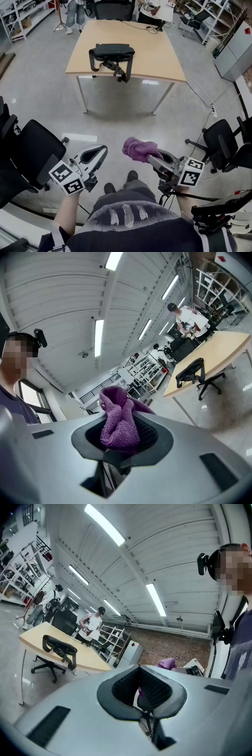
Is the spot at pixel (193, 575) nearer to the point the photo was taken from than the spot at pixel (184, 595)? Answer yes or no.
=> Yes
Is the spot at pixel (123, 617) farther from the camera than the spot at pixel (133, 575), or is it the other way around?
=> Of the pair the spot at pixel (123, 617) and the spot at pixel (133, 575), the one farther out is the spot at pixel (123, 617).
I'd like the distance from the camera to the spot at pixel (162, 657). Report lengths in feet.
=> From the lens, the spot at pixel (162, 657) is about 8.8 feet away.
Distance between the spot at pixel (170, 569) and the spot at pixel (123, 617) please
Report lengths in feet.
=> From the spot at pixel (170, 569) to the spot at pixel (123, 617) it is 12.4 feet.
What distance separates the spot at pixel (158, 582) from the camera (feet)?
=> The camera is separated from the spot at pixel (158, 582) by 5.5 feet.
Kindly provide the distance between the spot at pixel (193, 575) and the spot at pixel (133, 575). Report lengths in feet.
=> In the real scene, the spot at pixel (193, 575) and the spot at pixel (133, 575) are separated by 5.2 feet, point to point.
